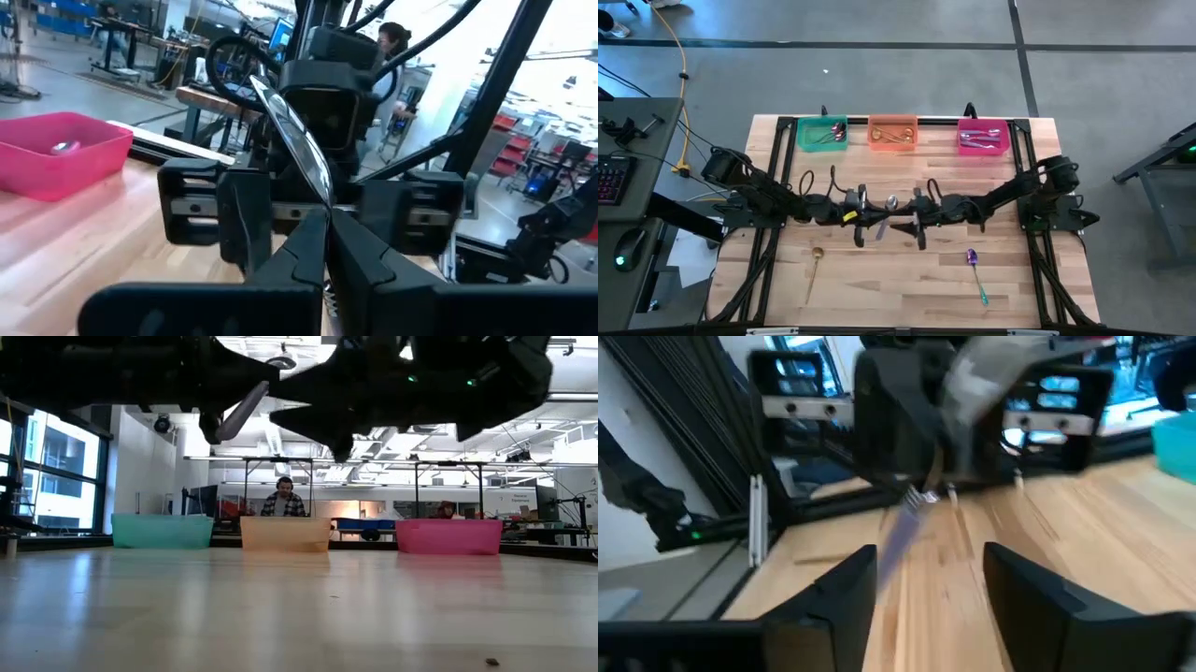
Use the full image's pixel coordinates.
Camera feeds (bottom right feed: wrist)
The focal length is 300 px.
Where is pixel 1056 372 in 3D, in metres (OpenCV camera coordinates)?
(0.080, -0.069, 0.155)

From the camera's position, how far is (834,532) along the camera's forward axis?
1.632ft

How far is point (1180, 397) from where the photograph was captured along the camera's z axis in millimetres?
2301

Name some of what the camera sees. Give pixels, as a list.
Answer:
- spoon (907, 526)

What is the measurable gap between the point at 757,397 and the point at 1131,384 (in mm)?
3628

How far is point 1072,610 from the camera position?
6.1 centimetres

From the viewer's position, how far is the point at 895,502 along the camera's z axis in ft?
1.736

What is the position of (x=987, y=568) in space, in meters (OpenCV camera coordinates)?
(0.028, 0.021, 0.099)

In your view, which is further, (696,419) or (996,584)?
(696,419)

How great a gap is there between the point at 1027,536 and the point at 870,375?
29.7 cm

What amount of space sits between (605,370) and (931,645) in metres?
3.087

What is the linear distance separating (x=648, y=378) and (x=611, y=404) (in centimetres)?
31.1

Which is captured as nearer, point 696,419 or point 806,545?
point 806,545

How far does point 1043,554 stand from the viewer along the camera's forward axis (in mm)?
332

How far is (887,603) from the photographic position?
32.2cm

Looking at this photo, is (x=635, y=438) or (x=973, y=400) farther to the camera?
(x=635, y=438)

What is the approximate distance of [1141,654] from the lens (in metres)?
0.043

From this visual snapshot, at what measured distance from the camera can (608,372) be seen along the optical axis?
219.1cm
